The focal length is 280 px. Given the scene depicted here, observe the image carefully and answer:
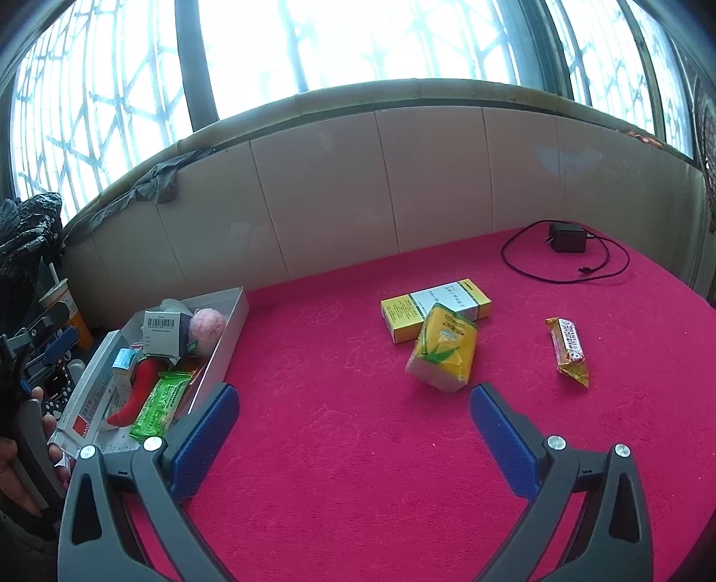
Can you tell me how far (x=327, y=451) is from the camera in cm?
20.0

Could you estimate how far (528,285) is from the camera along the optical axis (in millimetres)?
322

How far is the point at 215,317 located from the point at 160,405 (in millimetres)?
120

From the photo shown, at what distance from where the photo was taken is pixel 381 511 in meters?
0.15

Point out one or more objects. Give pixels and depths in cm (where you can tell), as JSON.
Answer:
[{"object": "snack bar", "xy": [569, 349], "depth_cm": 19.2}, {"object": "tiled wall", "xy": [358, 188], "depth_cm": 41.5}, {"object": "yellow-green pack", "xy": [443, 354], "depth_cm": 21.5}, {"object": "long sealant box", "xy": [87, 405]}, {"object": "pink pompom", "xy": [207, 327], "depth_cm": 27.8}, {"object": "yellow box", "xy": [436, 307], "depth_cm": 25.6}]

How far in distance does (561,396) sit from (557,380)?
19 millimetres

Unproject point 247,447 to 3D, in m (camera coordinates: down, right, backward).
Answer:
(0.129, -0.096, -0.212)

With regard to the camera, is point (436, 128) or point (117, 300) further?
point (117, 300)

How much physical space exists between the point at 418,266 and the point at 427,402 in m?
0.26

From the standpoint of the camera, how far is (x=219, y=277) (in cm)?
45.7

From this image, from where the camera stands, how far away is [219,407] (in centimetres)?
8.9

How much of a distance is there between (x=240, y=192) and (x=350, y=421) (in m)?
0.37

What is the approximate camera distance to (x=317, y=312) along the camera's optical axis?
0.37 meters

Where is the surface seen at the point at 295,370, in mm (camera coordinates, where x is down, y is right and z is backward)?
(71, -64, -288)

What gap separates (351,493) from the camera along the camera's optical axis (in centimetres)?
16.6

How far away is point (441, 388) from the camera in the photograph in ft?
0.72

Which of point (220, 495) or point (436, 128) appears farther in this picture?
point (436, 128)

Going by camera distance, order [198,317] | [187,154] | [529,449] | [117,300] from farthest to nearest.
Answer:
[117,300]
[187,154]
[198,317]
[529,449]
